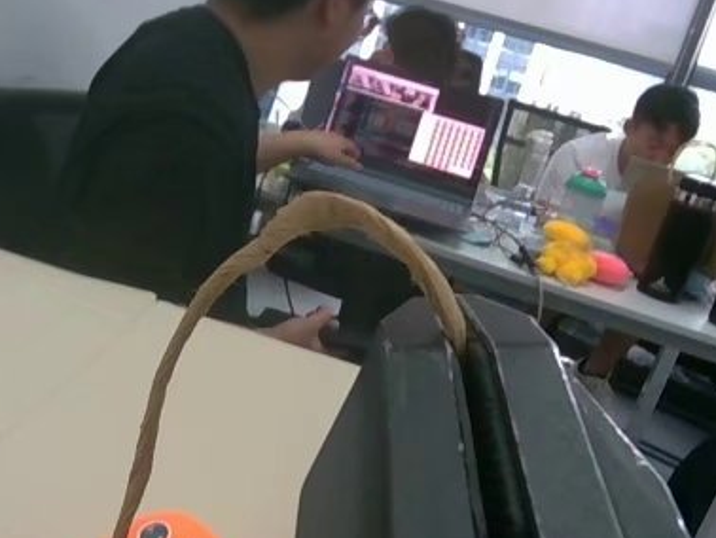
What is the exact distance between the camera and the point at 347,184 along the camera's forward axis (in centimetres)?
123.5

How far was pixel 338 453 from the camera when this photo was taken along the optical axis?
0.073 metres

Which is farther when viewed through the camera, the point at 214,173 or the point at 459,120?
the point at 459,120

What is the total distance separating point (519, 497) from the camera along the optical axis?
0.061m

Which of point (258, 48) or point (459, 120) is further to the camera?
point (459, 120)

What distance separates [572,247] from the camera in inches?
46.29

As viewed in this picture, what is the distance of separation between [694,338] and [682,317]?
0.187ft

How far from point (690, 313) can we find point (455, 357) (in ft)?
3.937

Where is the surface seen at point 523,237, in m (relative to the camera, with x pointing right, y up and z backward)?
(0.283, 0.053, -1.271)

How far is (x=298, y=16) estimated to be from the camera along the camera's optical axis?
86.7 centimetres

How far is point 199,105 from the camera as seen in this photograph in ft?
2.595

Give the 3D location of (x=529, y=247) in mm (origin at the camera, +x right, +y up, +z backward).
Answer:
(284, 36, -1234)

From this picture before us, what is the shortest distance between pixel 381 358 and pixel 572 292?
42.56 inches

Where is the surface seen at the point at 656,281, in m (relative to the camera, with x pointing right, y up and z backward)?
(0.488, -0.020, -1.211)

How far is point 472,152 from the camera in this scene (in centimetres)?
129.2

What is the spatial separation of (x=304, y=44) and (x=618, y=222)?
73.6 centimetres

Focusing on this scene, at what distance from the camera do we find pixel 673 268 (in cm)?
120.4

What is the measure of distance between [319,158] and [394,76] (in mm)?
197

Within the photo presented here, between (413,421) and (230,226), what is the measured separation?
0.779 m

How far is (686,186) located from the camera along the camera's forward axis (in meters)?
1.163
